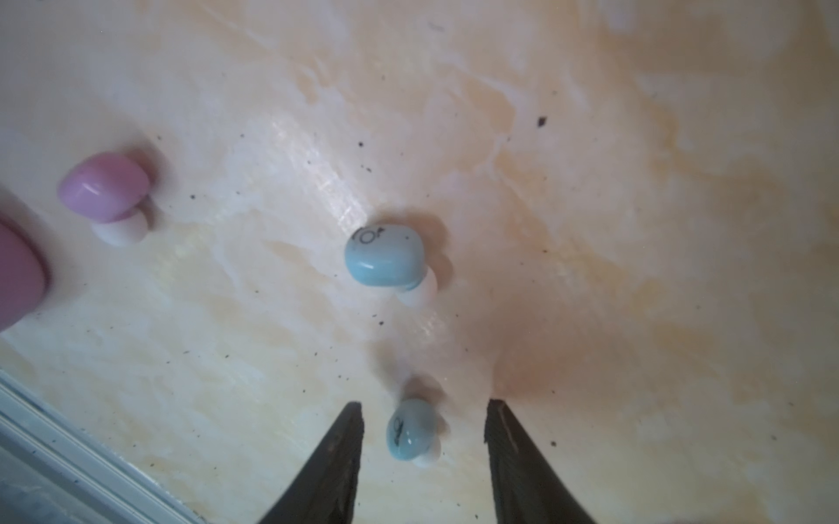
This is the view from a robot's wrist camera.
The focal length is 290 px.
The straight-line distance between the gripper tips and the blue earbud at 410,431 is 1.0 centimetres.
